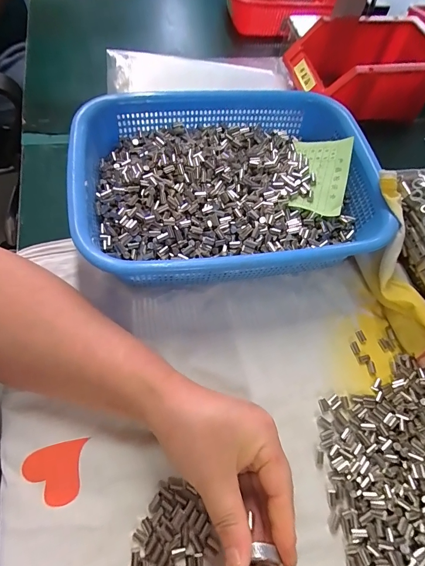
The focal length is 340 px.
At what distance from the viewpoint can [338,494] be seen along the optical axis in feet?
0.854

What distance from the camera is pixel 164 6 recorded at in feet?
2.063

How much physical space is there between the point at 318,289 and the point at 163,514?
9.38 inches

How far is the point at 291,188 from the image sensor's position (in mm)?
340

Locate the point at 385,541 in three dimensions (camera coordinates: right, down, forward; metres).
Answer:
(0.126, 0.188, 0.244)

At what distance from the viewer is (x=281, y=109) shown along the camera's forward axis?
37.1 cm

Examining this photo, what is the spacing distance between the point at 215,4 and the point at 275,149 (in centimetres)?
49.6

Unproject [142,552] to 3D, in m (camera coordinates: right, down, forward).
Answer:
(-0.048, 0.186, 0.232)

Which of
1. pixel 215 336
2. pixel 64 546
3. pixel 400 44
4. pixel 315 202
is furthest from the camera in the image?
pixel 400 44

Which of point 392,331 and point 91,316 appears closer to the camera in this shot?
point 91,316

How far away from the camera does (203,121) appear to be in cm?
37.0

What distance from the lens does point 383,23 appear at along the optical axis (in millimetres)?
452

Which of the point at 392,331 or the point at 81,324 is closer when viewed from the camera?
the point at 81,324

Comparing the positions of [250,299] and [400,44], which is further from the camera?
[400,44]

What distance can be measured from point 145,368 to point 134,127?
26.3 cm

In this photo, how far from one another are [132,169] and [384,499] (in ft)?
1.150

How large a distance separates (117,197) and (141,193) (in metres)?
0.022

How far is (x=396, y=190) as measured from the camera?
30.1cm

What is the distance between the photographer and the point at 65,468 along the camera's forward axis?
0.250m

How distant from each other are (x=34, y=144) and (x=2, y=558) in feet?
1.289

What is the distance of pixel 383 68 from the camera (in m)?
0.390

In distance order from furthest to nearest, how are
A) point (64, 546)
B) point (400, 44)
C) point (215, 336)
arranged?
point (400, 44) > point (215, 336) > point (64, 546)

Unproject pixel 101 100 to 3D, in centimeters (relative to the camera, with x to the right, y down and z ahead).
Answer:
(-10.9, -18.0, 33.0)
